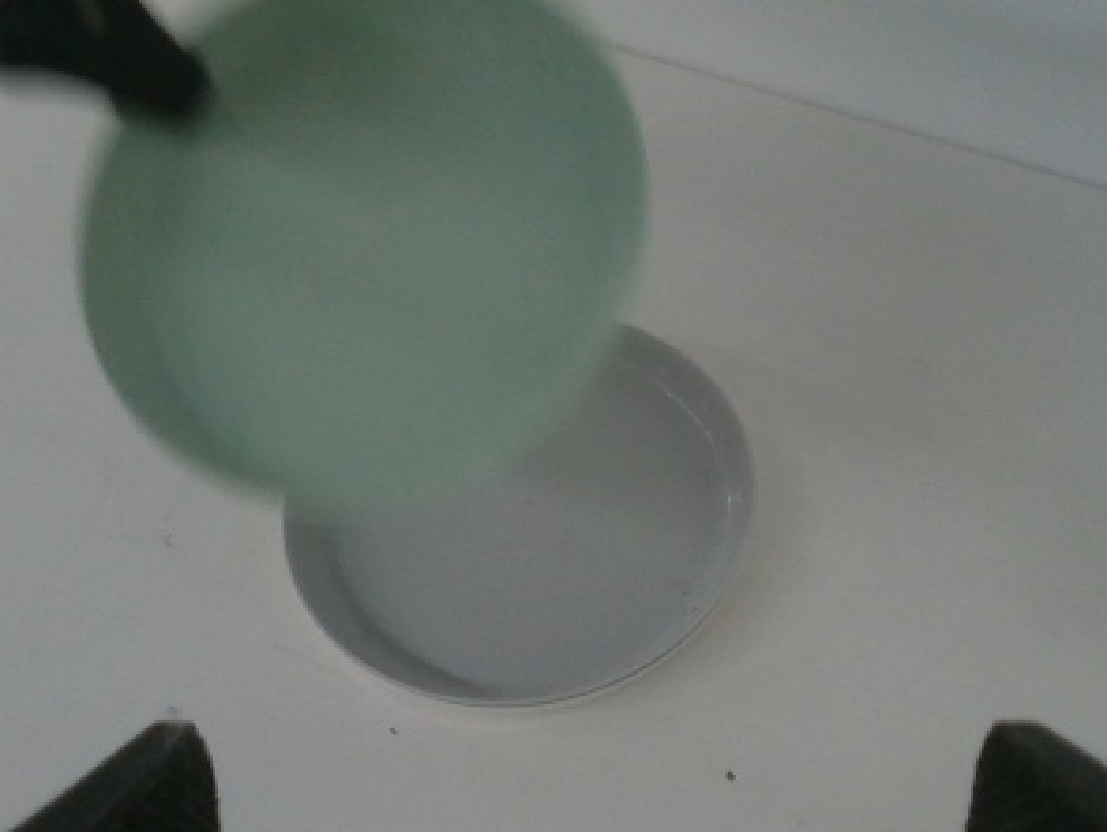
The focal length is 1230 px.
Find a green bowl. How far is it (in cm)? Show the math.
Location: (361, 260)
Edges: (80, 259), (636, 259)
Apparent size = 636 - 80 = 556 px
Real size ≈ 17.6 cm
Distance from the camera = focal length × real size / apparent size = 1230 × 17.6 / 556 = 38.9 cm
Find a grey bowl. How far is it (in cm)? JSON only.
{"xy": [554, 571], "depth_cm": 47.7}
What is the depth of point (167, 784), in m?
0.103
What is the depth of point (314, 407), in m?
0.393
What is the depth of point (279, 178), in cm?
41.2
